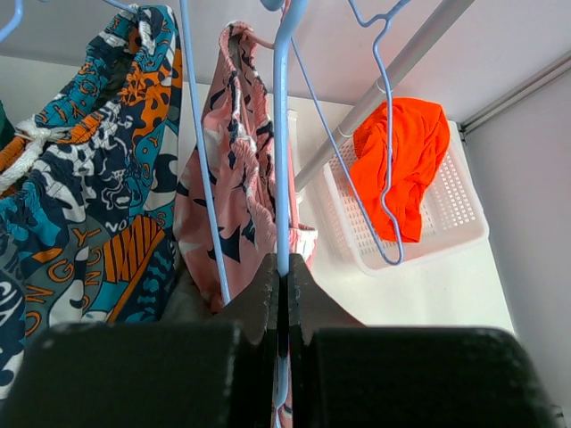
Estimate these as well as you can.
The picture puts point (465, 84) at a depth of 808 mm.
The picture puts point (485, 301) at a depth of 801 mm.
The picture puts point (32, 99) at a depth of 560 mm.
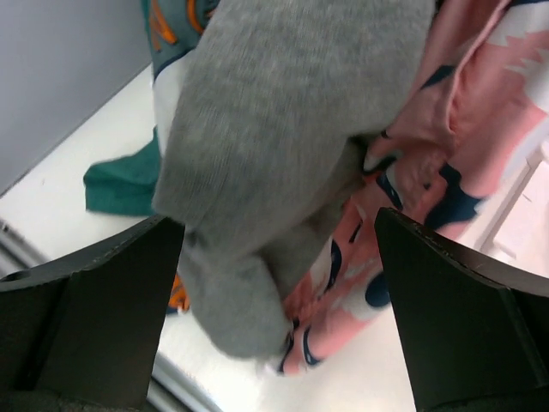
The picture puts point (43, 178) at a depth of 469 mm.
The picture puts point (267, 387) at a depth of 349 mm.
The picture puts point (482, 274) at a depth of 79 mm.
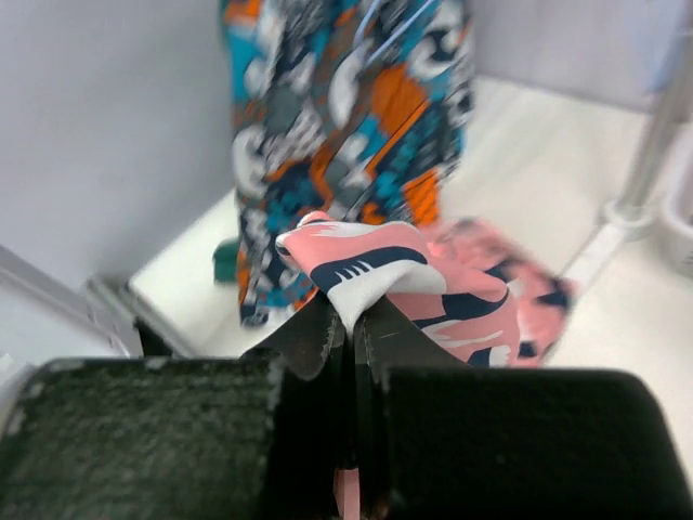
The picture puts point (619, 60) at a depth of 614 mm.
The picture puts point (560, 94) at a depth of 705 mm.
The picture puts point (224, 320) at a depth of 632 mm.
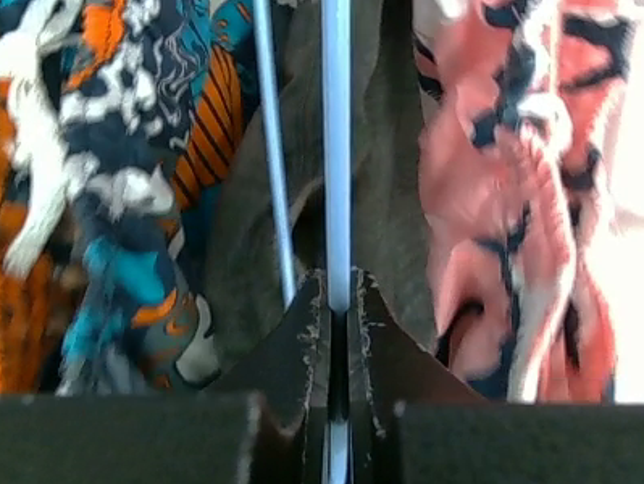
The picture puts point (497, 481) at a depth of 31 mm.
The picture puts point (376, 312) at a depth of 112 mm.
The picture puts point (359, 357) at a depth of 93 mm.
